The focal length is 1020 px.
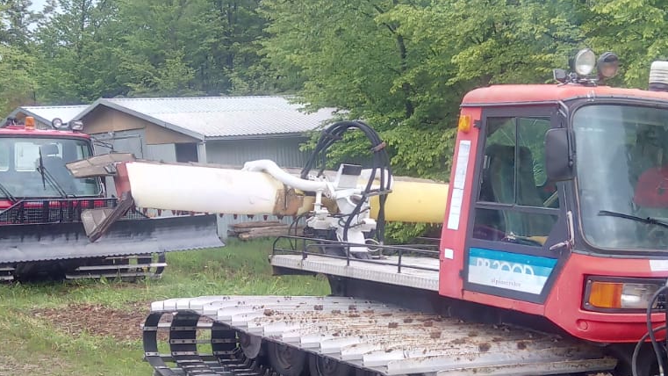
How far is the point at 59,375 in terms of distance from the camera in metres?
8.92

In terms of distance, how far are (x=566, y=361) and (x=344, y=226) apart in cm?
285

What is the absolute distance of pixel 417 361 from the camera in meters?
5.75

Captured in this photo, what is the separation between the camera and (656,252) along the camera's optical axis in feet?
18.5

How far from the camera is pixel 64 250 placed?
13597mm

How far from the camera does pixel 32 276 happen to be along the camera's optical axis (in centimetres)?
1387

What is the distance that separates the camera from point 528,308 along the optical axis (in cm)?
599

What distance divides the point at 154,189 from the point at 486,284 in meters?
2.85

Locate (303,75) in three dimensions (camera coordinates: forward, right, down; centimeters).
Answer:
(2162, -64, -232)

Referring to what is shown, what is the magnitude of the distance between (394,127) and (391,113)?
0.26 metres

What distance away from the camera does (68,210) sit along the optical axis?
14.2 meters

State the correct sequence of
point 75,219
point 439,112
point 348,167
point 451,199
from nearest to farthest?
point 451,199 → point 348,167 → point 75,219 → point 439,112

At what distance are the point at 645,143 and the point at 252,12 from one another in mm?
38138

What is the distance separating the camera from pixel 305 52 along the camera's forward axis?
754 inches

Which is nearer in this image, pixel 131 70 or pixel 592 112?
pixel 592 112

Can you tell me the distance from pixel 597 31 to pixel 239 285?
18.7 ft

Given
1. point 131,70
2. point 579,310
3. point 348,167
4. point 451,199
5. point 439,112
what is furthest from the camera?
point 131,70

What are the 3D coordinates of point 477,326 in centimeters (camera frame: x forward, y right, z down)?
(685, 97, 93)

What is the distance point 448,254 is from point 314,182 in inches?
80.0

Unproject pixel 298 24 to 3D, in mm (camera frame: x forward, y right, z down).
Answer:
(19724, -683, -3092)

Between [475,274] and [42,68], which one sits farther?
[42,68]

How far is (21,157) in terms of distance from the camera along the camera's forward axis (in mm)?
14478

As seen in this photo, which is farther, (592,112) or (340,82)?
(340,82)
